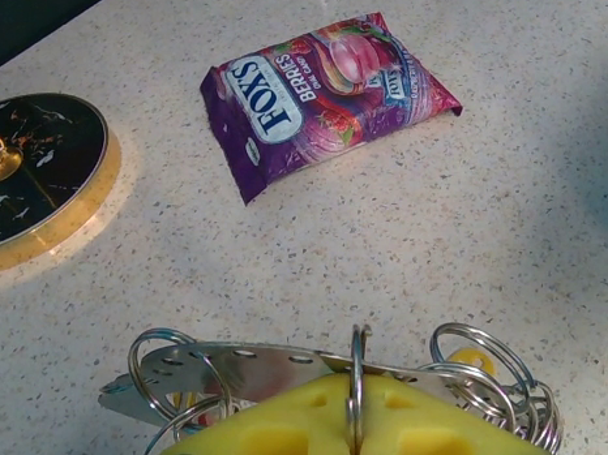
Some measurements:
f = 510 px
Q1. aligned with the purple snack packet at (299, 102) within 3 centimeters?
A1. No.

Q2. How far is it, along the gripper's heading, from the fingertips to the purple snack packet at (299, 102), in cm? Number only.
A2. 27.7

